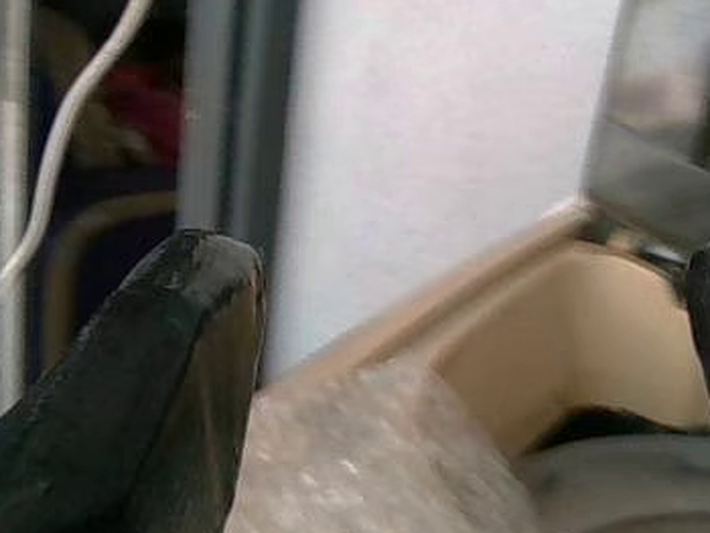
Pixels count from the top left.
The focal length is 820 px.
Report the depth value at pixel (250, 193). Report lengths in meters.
Approximately 0.802 meters.
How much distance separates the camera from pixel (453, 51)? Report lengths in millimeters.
Approximately 673 millimeters.
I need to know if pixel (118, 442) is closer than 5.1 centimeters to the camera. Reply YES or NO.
NO.
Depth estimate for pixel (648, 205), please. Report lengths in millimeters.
Approximately 418 millimeters.
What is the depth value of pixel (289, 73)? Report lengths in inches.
Approximately 30.0 inches.
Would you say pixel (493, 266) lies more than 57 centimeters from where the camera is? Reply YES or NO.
NO.
